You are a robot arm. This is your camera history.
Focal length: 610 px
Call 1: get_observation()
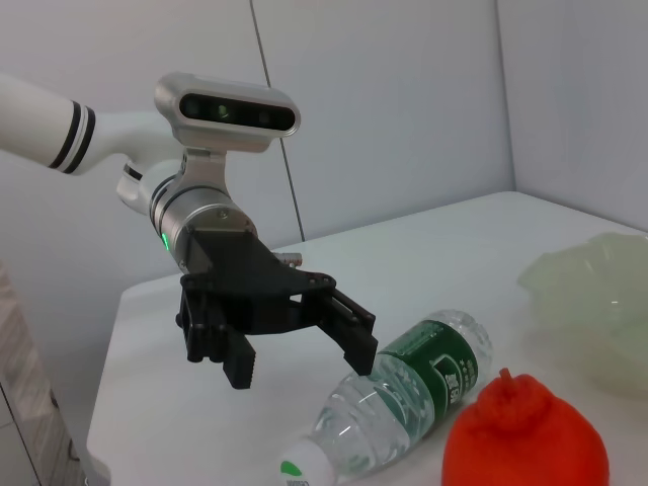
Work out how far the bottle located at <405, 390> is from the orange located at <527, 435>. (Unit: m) 0.087m
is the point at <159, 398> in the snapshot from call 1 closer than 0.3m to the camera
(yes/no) no
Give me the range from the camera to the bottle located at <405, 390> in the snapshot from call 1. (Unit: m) 0.384m
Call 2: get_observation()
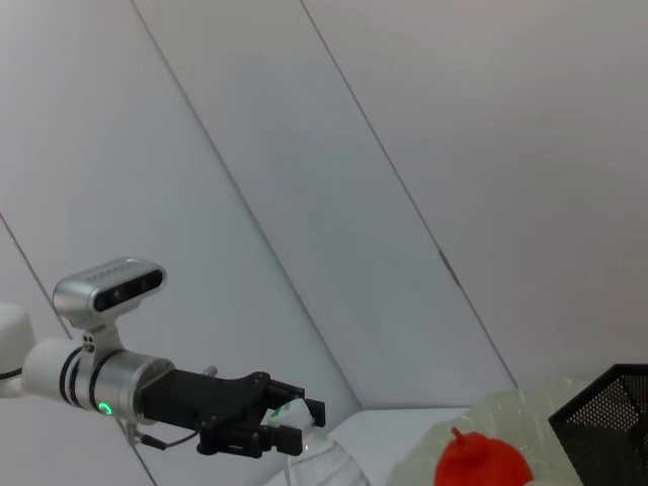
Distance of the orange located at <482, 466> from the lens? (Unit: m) 0.525m
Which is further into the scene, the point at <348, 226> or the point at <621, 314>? the point at <348, 226>
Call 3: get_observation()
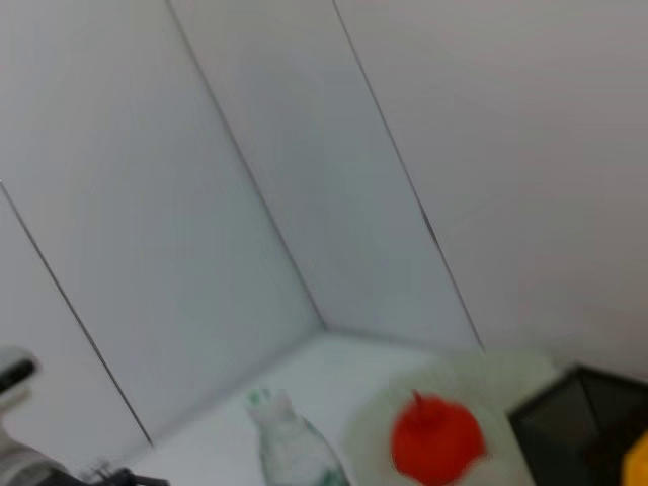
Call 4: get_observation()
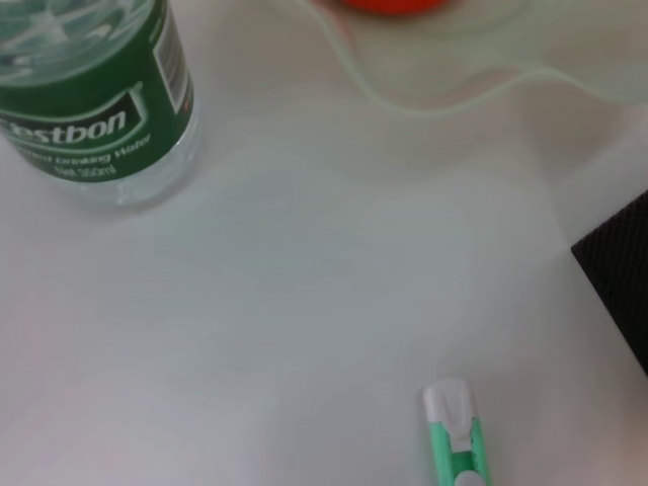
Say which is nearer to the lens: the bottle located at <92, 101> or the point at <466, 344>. the bottle located at <92, 101>
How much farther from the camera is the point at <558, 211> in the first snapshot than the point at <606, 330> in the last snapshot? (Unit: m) 0.620m
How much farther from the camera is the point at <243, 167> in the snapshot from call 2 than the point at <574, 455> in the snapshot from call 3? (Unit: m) 0.635m
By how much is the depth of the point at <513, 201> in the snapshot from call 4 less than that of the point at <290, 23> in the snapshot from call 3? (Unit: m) 0.529m
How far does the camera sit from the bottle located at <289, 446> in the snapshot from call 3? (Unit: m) 0.465m
